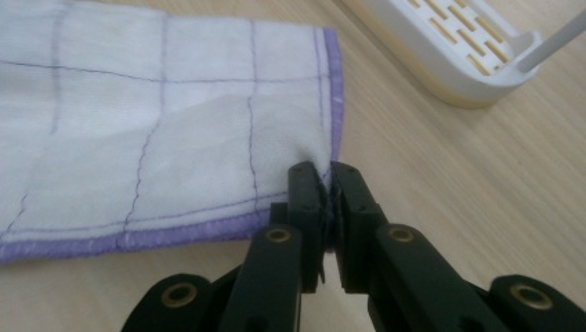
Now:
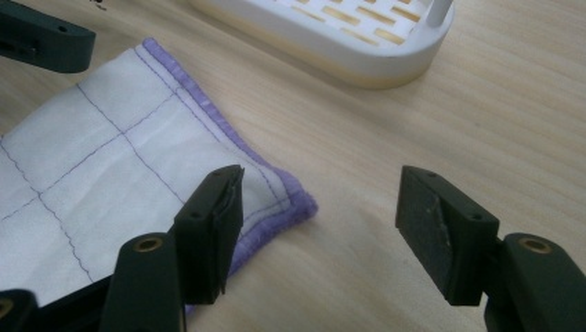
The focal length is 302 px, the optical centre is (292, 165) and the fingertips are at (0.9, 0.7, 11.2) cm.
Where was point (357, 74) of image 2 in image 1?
[442, 86]
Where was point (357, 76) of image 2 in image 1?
[440, 88]
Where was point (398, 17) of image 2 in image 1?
[489, 51]
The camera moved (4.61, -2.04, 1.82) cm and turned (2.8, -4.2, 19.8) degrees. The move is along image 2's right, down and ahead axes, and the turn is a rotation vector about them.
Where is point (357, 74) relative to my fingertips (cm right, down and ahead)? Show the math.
In image 1: (442, 86)
Lens distortion: small
Without the rotation = (442, 86) rotated by (-2.8, 4.2, -19.8) degrees = (433, 48)
Shift in x = 433 - 357 = 76 px
Pixels from centre = 433 - 292 = 141 px
Depth = (focal length * move right - pixels from centre * move ahead) / shift = (302 * 4.61 - 141 * 1.82) / 76 = (1392.22 - 256.62) / 76 = 1135.6 / 76 = 14.9 cm
Right of the camera = (x - centre x) * depth / focal length = (357 - 292) * 14.9 / 302 = 3.2 cm
Down from the camera = (y - centre y) * depth / focal length = (74 - 165) * 14.9 / 302 = -4.5 cm
Offset = (right, down, depth) - fingertips = (3.2, -4.5, 14.9) - (0.9, 0.7, 11.2) = (2.3, -5.2, 3.7) cm
Between the fingers? no
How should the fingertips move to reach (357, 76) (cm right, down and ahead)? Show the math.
In image 1: (440, 88)
Lens distortion: small
Without the rotation = (440, 88) rotated by (-2.8, 4.2, -19.8) degrees = (432, 51)
Shift in x = 432 - 357 = 75 px
Pixels from centre = 432 - 292 = 140 px
Depth = (focal length * move right - pixels from centre * move ahead) / shift = (302 * 4.61 - 140 * 1.82) / 75 = (1392.22 - 254.8) / 75 = 1137.42 / 75 = 15.2 cm
Right of the camera = (x - centre x) * depth / focal length = (357 - 292) * 15.2 / 302 = 3.3 cm
Down from the camera = (y - centre y) * depth / focal length = (76 - 165) * 15.2 / 302 = -4.5 cm
Offset = (right, down, depth) - fingertips = (3.3, -4.5, 15.2) - (0.9, 0.7, 11.2) = (2.4, -5.2, 4.0) cm
Between the fingers? no
